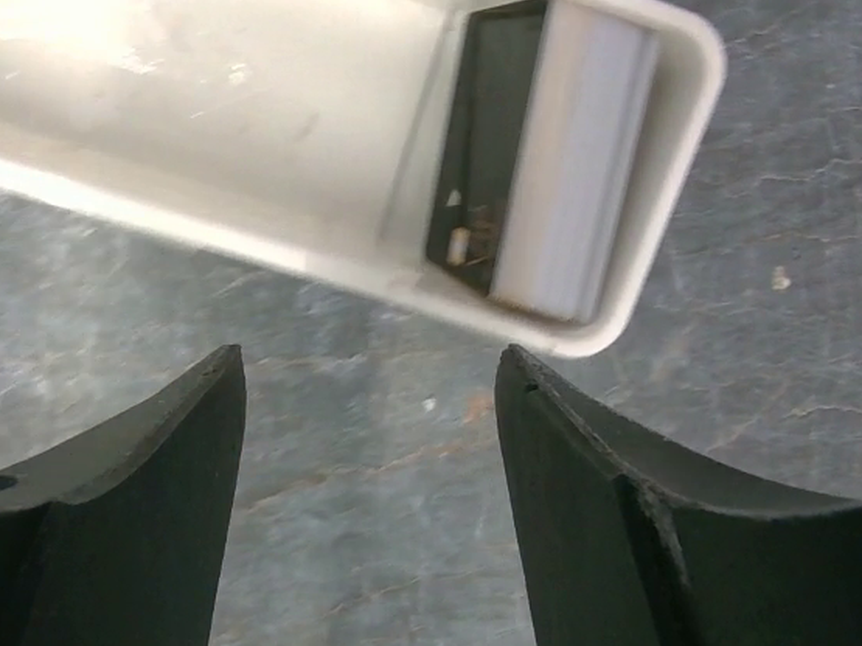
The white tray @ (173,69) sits 13.3 centimetres from the gripper's fingertips.
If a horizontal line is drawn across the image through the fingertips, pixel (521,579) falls below it.
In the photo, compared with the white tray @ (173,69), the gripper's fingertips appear lower.
